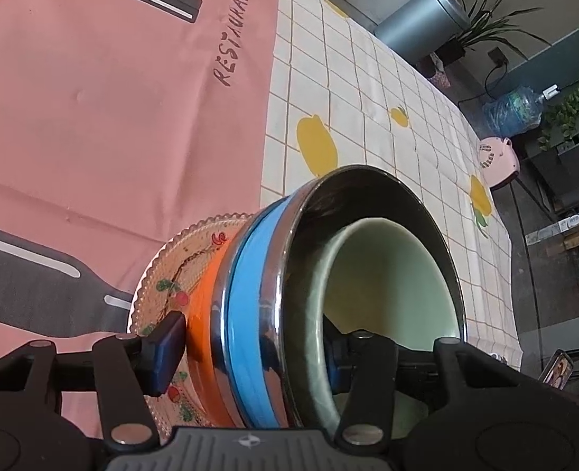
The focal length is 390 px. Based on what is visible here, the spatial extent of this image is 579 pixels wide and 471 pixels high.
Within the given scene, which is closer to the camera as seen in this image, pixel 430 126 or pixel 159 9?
pixel 159 9

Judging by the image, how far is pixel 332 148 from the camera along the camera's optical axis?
34.3 centimetres

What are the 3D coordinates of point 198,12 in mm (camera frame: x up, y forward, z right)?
(190, 293, -73)

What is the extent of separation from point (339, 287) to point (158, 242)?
10.5 cm

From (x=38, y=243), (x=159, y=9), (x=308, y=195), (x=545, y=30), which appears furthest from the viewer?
(x=545, y=30)

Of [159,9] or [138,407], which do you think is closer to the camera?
[138,407]

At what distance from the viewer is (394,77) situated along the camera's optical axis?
0.500 m

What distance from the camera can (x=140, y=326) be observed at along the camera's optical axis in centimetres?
18.0

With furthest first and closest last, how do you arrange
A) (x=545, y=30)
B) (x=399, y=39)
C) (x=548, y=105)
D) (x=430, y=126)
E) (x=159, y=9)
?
(x=548, y=105) > (x=545, y=30) > (x=399, y=39) > (x=430, y=126) > (x=159, y=9)

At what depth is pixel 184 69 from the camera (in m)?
0.262

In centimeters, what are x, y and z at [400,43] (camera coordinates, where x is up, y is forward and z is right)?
(80.0, 148.2, 48.4)

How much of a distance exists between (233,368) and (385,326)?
0.085 m

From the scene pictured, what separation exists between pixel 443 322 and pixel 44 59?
0.863 ft

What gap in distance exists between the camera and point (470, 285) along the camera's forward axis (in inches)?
17.38

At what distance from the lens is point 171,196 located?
0.223 metres

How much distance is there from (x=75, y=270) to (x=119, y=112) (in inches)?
4.03

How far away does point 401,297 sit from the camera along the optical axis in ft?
0.544

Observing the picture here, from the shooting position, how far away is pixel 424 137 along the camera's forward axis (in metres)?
0.486

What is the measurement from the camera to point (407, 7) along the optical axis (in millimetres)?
1408

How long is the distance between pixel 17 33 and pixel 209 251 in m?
0.191

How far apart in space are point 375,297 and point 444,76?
1849 mm

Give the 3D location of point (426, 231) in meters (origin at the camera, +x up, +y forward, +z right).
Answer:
(0.002, 0.169, 0.061)

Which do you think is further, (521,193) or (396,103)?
(521,193)
